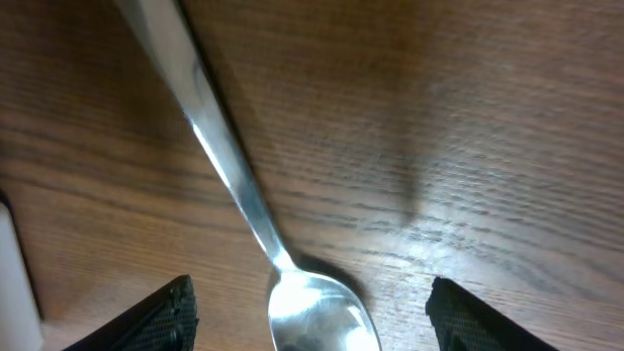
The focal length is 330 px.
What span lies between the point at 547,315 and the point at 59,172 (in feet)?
0.615

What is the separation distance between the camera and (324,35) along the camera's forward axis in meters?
0.088

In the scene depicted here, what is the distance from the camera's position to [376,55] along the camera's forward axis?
0.291ft

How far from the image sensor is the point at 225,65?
9.4 centimetres

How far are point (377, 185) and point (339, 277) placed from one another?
4.2 cm

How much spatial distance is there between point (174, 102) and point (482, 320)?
0.327 feet

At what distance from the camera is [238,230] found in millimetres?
120

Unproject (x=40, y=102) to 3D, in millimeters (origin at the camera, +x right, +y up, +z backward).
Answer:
(-88, 24, -105)

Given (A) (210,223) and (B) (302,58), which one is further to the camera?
(A) (210,223)

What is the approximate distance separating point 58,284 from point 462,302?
162 millimetres

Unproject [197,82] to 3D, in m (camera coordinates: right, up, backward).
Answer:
(-0.034, 0.027, -0.096)

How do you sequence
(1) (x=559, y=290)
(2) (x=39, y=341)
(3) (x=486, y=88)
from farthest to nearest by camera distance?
1. (2) (x=39, y=341)
2. (1) (x=559, y=290)
3. (3) (x=486, y=88)

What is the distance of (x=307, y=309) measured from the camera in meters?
0.129

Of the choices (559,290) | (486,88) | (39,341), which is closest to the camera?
(486,88)

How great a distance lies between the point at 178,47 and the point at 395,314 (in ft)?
0.400

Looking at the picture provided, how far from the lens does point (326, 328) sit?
0.131 metres

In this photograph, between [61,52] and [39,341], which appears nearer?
[61,52]

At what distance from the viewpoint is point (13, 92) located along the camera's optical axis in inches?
4.12

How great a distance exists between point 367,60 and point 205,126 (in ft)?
0.172

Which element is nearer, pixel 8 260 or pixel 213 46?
pixel 213 46

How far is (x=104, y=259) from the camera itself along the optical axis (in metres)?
0.133

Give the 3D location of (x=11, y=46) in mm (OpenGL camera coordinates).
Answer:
(-91, 39, -98)

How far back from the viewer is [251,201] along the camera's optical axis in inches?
4.43
